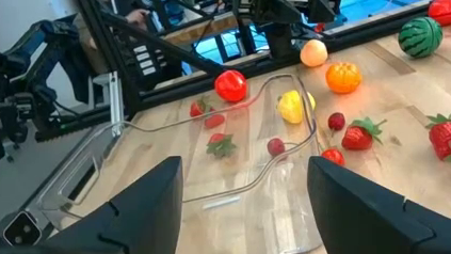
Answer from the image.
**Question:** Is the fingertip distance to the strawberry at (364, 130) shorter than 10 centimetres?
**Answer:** no

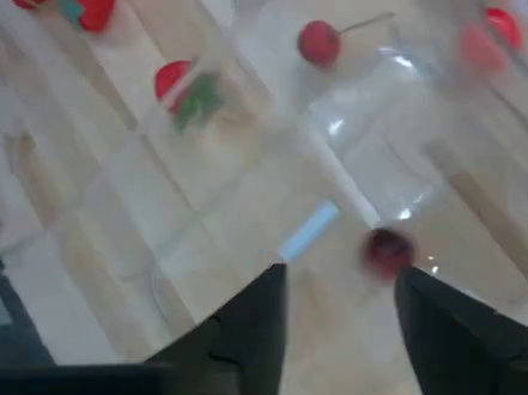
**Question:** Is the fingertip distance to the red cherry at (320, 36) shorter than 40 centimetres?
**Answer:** yes

